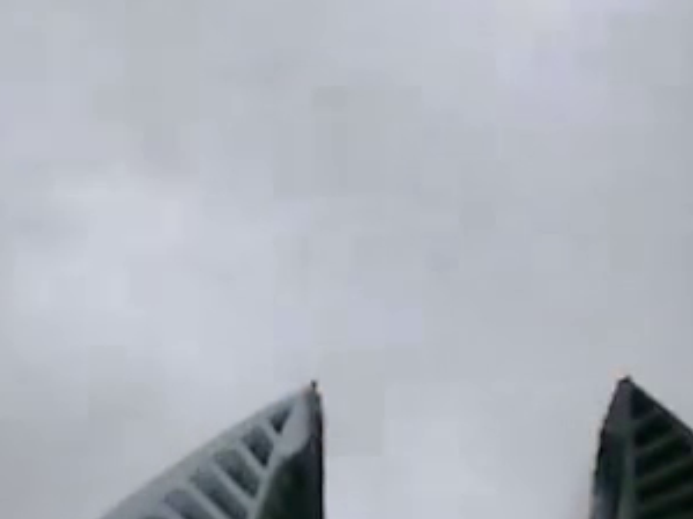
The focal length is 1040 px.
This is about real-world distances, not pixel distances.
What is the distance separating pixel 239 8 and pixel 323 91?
1.9 centimetres

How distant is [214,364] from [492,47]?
0.247ft

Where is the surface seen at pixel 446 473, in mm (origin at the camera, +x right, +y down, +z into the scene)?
(18, 40, 194)

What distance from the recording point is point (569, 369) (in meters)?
0.185

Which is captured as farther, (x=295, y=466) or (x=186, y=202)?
(x=186, y=202)

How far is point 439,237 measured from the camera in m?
0.179

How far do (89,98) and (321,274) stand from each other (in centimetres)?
4.9

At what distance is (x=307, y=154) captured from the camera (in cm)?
17.6

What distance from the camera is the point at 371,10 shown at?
0.167 metres

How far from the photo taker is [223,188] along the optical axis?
0.589 ft

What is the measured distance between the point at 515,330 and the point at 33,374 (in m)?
0.088

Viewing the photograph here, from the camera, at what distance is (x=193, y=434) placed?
196 millimetres

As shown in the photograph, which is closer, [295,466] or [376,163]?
[295,466]

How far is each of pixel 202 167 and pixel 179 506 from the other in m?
0.083

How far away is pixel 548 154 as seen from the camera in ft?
0.566

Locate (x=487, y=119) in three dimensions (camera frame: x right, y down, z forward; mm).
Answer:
(23, -23, 171)

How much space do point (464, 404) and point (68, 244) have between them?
0.076 meters

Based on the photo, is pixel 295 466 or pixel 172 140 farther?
pixel 172 140

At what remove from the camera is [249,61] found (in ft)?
0.564

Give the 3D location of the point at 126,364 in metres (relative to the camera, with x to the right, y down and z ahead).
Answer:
(-0.040, 0.019, 0.193)

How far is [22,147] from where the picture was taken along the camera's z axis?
18.1cm
